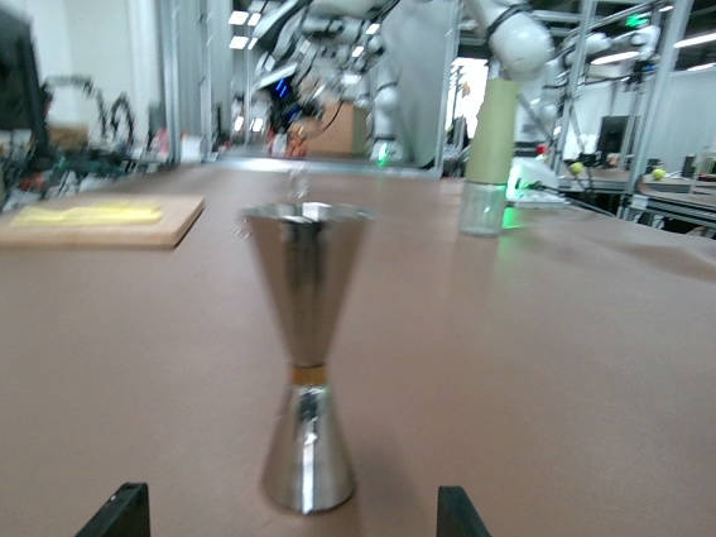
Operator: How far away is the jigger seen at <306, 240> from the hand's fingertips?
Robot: Approx. 0.085 m.
